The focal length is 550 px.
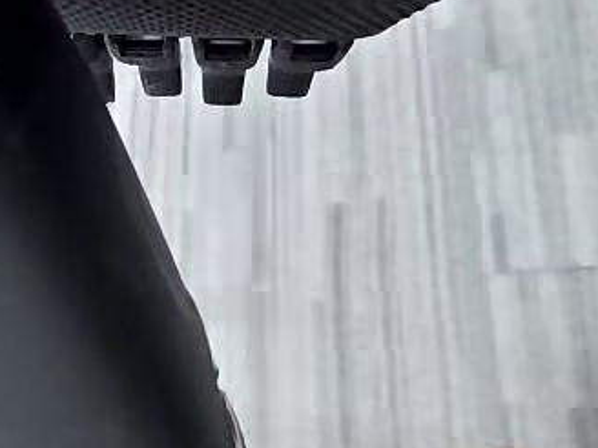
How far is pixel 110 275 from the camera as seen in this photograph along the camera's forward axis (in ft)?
0.186

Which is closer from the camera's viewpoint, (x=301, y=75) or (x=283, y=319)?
(x=301, y=75)

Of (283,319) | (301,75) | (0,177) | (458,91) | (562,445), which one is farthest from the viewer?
(283,319)

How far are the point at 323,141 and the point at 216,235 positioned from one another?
291 millimetres

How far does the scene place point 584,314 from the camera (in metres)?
0.642

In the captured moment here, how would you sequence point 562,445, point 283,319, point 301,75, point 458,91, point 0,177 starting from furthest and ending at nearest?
point 283,319, point 458,91, point 562,445, point 301,75, point 0,177

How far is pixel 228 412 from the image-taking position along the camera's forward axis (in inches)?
3.34

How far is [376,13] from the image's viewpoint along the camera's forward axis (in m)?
0.077

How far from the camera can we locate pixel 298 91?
143mm

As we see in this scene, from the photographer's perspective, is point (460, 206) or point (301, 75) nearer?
point (301, 75)

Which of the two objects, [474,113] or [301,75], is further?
[474,113]

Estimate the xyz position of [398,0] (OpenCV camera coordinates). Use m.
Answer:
(0.013, -0.029, 0.070)

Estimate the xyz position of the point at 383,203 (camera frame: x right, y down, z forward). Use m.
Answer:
(0.118, -0.033, 0.826)

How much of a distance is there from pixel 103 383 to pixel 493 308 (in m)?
0.697

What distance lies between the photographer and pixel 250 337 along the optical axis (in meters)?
0.975

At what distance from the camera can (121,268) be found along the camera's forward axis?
0.058 m

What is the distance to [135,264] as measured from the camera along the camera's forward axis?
0.060m

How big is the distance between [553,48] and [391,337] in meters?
0.417

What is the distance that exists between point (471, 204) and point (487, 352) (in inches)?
6.84

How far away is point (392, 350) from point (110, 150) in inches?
30.63

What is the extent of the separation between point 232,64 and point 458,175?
0.667 meters

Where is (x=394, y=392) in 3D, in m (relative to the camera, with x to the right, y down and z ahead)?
(0.120, 0.218, 0.796)

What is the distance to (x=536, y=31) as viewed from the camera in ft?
2.277
